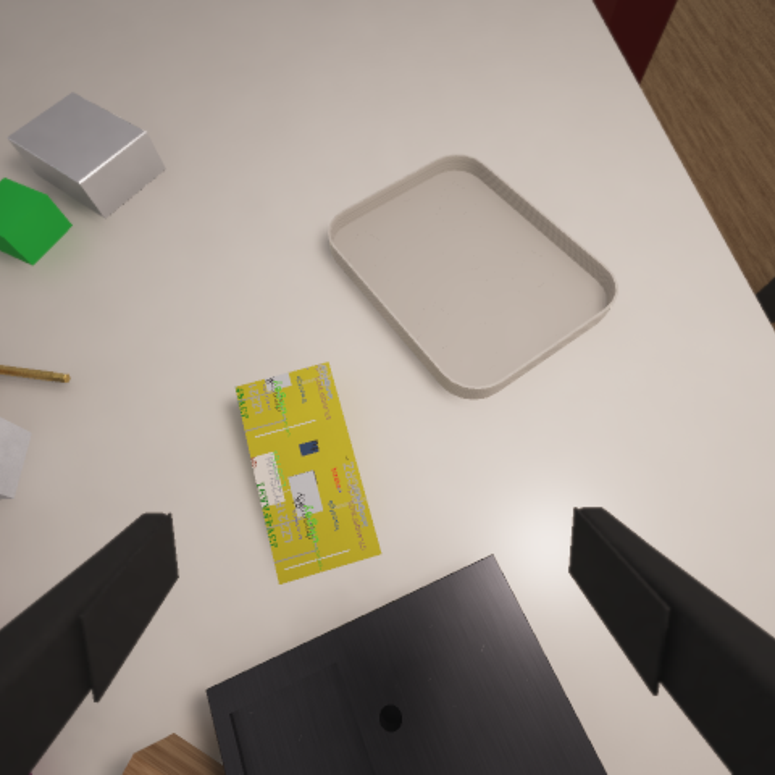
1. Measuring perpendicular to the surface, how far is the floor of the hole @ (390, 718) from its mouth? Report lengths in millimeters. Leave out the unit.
19
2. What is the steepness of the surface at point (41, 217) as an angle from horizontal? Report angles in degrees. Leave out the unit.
90
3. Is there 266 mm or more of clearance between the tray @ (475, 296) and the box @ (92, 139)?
No
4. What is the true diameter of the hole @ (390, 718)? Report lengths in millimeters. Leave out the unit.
10
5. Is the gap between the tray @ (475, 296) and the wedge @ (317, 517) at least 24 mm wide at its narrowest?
Yes
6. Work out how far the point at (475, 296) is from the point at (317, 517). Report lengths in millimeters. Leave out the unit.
177
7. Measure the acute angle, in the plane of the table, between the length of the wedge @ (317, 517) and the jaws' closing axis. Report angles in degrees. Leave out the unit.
75
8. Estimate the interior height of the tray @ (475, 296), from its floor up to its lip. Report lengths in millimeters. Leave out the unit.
14
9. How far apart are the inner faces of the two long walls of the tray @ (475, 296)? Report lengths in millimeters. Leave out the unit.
131
